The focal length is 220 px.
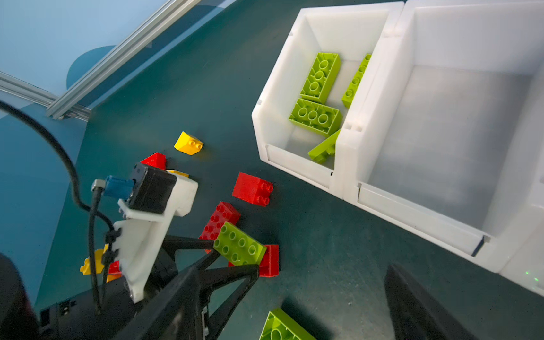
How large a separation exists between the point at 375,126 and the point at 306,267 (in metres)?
0.17

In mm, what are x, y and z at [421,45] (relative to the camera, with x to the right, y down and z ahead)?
(155, -121, 208)

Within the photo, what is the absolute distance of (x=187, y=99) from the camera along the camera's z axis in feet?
1.58

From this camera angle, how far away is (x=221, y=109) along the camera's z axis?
0.41 meters

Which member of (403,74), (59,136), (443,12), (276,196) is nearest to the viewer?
(443,12)

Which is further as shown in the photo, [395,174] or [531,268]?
[395,174]

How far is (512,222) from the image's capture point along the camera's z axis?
0.13 m

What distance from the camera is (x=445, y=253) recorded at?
19.2 cm

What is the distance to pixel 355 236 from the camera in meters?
0.23

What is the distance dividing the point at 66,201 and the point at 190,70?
540 millimetres

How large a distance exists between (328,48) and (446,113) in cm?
16.1

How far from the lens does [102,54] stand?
0.61m

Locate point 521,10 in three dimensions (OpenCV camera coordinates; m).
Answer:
(0.183, -0.109, 0.140)

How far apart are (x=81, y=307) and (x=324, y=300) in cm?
20.5

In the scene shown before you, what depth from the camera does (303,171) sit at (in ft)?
0.80

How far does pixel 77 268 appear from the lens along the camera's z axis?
533mm

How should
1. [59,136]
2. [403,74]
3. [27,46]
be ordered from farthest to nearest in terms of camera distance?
[59,136] > [27,46] > [403,74]

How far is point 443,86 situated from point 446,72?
1.7 centimetres

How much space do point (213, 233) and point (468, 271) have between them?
281 mm

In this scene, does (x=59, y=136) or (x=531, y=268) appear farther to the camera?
(x=59, y=136)

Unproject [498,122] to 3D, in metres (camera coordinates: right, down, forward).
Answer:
(0.211, -0.041, 0.187)

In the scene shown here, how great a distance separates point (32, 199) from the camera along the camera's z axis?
2.128 ft

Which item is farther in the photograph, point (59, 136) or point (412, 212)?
point (59, 136)
